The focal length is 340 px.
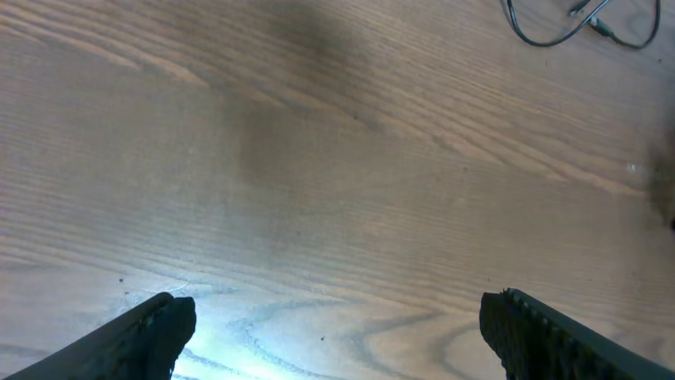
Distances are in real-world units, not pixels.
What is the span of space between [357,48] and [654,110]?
46.1 cm

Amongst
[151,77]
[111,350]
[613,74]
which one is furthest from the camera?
[613,74]

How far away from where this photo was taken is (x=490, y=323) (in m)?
0.093

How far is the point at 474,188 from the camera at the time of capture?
1.306 feet

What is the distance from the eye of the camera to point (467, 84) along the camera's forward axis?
408 mm

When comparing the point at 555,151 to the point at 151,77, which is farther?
the point at 555,151

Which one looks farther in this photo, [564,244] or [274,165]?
[564,244]

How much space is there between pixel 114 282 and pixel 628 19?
72.5cm

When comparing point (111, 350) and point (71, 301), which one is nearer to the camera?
point (111, 350)

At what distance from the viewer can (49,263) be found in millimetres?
278

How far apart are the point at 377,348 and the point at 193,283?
192 mm

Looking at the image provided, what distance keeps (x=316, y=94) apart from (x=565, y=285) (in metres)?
0.382

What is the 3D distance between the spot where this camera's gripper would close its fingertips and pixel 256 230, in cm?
24.4

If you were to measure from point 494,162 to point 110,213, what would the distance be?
403 mm

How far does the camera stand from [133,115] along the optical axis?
30.4 centimetres

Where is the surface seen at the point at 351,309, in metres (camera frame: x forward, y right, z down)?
(0.345, 0.011, 0.121)

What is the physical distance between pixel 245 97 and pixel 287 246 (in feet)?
0.493

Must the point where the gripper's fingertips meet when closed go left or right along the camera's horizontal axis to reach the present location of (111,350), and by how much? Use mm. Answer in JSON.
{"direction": "left", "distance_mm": 42}

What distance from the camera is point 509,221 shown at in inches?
16.07

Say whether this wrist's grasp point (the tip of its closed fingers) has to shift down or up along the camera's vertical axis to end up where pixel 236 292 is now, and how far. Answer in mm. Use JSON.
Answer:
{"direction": "down", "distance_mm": 62}

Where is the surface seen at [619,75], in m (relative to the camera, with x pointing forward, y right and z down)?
(0.482, 0.397, -0.162)

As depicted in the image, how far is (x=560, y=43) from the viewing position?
1.493ft

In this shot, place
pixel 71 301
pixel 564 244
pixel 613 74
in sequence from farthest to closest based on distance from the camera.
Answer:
pixel 613 74, pixel 564 244, pixel 71 301

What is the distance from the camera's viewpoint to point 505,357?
0.085m

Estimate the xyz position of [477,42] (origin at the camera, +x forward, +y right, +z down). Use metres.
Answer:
(0.417, 0.167, -0.180)

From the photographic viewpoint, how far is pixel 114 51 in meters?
0.304

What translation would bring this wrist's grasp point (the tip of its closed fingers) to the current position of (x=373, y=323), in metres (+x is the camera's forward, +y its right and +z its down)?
(0.256, 0.035, 0.103)
